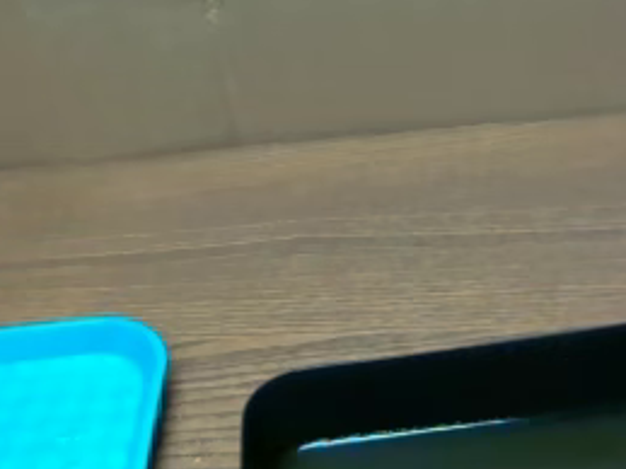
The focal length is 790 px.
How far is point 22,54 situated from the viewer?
629mm

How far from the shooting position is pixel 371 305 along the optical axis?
17.22 inches

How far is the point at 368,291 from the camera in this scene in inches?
17.77

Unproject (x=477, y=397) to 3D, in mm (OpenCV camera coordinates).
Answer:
(68, 68, 342)

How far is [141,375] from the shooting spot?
398 millimetres

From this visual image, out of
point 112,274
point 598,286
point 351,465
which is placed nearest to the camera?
point 351,465

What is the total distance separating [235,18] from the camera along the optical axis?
1.957 feet

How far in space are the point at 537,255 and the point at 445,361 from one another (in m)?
0.148

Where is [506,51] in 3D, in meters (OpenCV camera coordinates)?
(0.144, -0.138, 0.592)

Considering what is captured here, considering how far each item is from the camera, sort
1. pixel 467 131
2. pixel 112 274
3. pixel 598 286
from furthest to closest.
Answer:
pixel 467 131, pixel 112 274, pixel 598 286

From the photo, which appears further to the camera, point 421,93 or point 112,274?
point 421,93

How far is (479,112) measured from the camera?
621mm

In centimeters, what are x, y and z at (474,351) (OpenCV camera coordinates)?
(6.6, 4.8, 33.5)

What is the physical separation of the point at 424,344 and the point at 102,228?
26.7 centimetres

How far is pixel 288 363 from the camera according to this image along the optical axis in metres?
0.405

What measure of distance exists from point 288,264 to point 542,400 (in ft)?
0.614

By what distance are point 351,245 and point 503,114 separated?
8.03 inches

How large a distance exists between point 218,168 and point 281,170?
2.19 inches

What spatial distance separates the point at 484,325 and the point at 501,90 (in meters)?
0.260

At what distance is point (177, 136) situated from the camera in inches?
25.91

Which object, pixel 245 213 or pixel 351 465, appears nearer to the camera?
pixel 351 465

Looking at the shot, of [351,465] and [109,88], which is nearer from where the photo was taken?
[351,465]

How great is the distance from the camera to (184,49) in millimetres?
614
